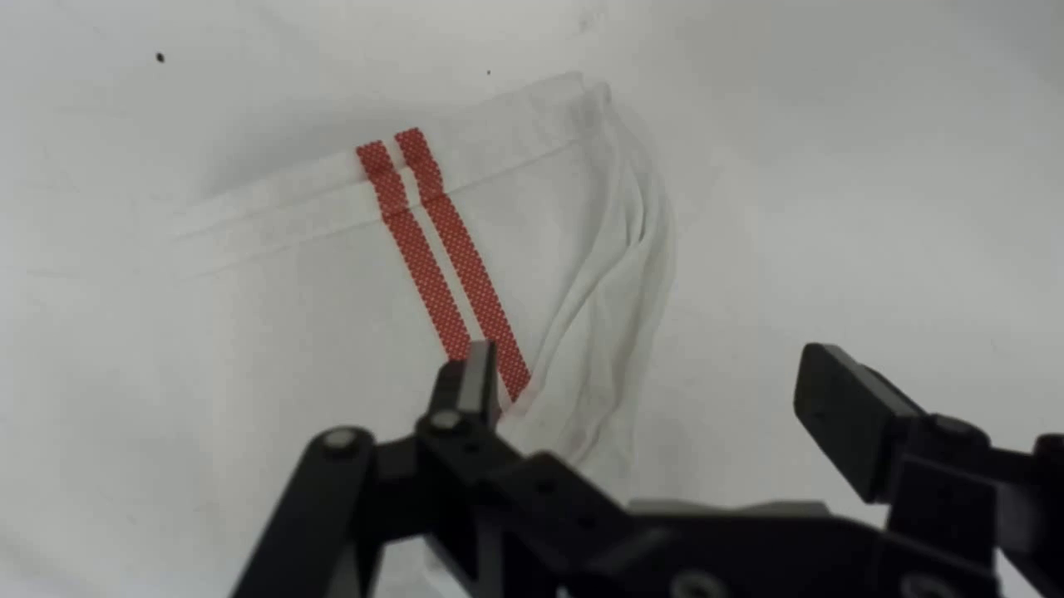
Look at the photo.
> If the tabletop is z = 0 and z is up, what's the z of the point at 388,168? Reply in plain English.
Measured up from the tabletop, the point at 388,168 is at 0.0 centimeters.
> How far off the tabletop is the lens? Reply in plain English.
The lens's height over the tabletop is 22.6 centimeters.
